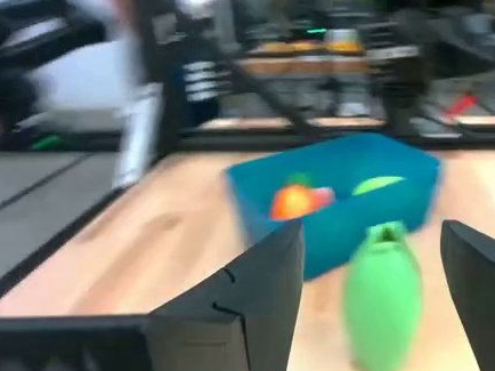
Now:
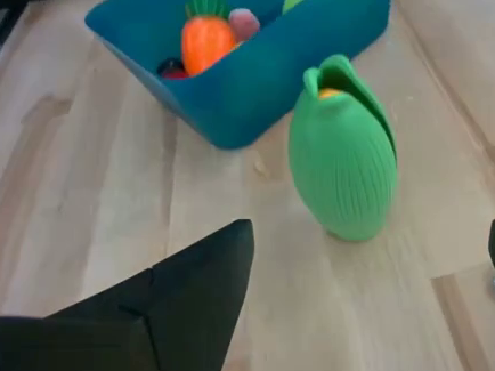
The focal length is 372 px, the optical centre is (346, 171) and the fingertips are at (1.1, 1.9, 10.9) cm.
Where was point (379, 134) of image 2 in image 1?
[412, 277]
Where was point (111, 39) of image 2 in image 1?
[236, 185]
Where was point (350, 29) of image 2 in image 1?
[398, 216]
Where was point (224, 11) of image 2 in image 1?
[313, 186]
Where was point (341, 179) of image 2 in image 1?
[379, 307]
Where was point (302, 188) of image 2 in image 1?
[348, 313]
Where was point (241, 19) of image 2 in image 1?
[323, 194]
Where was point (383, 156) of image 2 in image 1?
[411, 296]
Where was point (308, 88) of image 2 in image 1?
[368, 237]
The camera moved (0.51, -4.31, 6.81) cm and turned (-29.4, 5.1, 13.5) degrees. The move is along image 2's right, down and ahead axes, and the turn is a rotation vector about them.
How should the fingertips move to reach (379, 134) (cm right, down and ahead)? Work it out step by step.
Same point in image 1: (412, 277)
Lens distortion: small
Corrected for the turn = (412, 277) rotated by (29.4, -5.1, -13.5) degrees = (378, 69)
Parallax in y = 69 - 134 = -65 px
Pixels from centre = 69 - 171 = -102 px
Depth = (focal length × move down - pixels from centre × move ahead) / parallax = (372 × (-4.31) - (-102) × 6.81) / (-65) = (-1603.32 - (-694.62)) / (-65) = -908.7 / (-65) = 14.0 cm
Right of the camera = (x - centre x) × depth / focal length = (379 - 346) × 14.0 / 372 = 1.2 cm
Down from the camera = (y - centre y) × depth / focal length = (134 - 171) × 14.0 / 372 = -1.4 cm
From the fingertips = (right, down, depth) - fingertips = (1.2, -1.4, 14.0) - (1.1, 1.9, 10.9) = (0.1, -3.3, 3.1) cm
Would the fingertips close on that exact spot? no
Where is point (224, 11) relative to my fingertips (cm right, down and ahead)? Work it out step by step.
Same point in image 1: (313, 186)
Lens distortion: small
Corrected for the turn = (313, 186) rotated by (29.4, -5.1, -13.5) degrees = (253, -5)
Parallax in x = 253 - 224 = 29 px
Pixels from centre = 253 - 346 = -93 px
Depth = (focal length × move right - pixels from centre × move ahead) / parallax = (372 × 0.51 - (-93) × 6.81) / 29 = (189.72 - (-633.33)) / 29 = 823.05 / 29 = 28.4 cm
Right of the camera = (x - centre x) × depth / focal length = (224 - 346) × 28.4 / 372 = -9.3 cm
Down from the camera = (y - centre y) × depth / focal length = (11 - 171) × 28.4 / 372 = -12.2 cm
From the fingertips = (right, down, depth) - fingertips = (-9.3, -12.2, 28.4) - (1.1, 1.9, 10.9) = (-10.4, -14.1, 17.5) cm
Would the fingertips close on that exact spot? no
